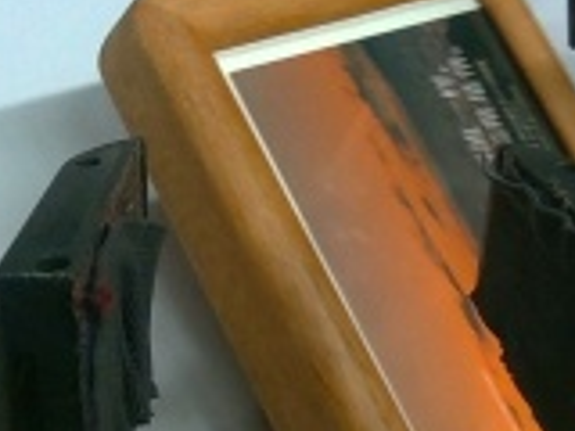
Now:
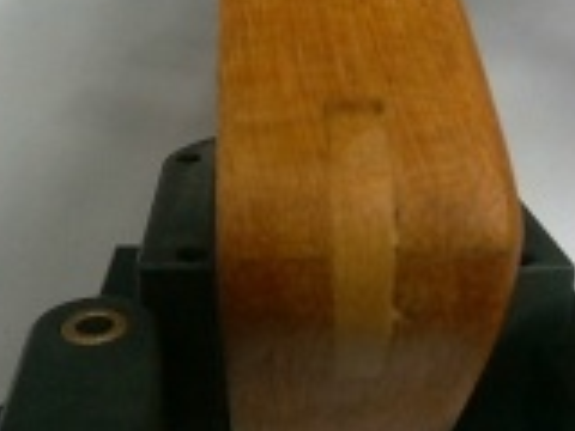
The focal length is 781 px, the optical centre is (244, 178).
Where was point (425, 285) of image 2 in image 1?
moved
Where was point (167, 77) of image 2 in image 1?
out of view
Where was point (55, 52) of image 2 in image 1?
hidden
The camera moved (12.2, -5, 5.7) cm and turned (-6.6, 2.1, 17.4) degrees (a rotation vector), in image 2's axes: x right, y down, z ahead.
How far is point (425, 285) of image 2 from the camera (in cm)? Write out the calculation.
Same point in image 1: it moved, so can't triangulate
Depth ≈ 6.1 cm
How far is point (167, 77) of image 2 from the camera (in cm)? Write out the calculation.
Same point in image 1: out of view, so can't triangulate
Depth ≈ 22.8 cm
